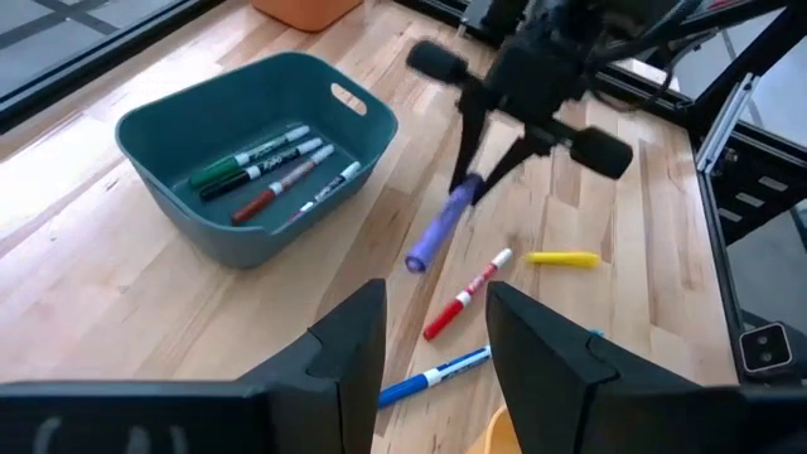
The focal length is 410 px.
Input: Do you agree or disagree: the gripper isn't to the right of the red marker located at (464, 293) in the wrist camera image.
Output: Agree.
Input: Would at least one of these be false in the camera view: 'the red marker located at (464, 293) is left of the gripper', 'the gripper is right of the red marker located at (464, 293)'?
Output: Yes.
